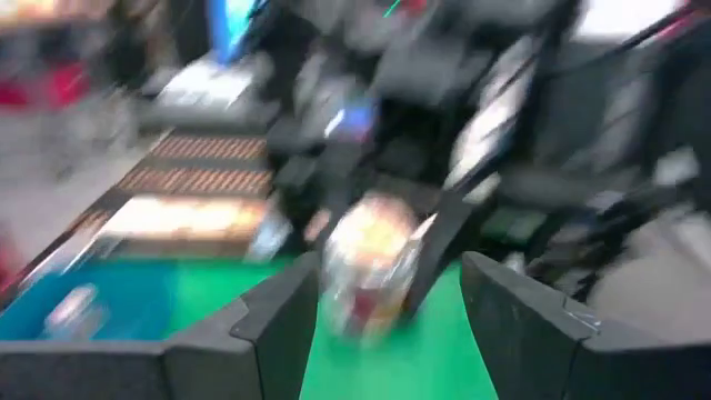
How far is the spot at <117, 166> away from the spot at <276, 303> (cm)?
319.4
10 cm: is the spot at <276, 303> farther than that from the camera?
No.
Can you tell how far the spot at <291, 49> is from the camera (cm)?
49.1
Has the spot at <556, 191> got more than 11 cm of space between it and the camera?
Yes.
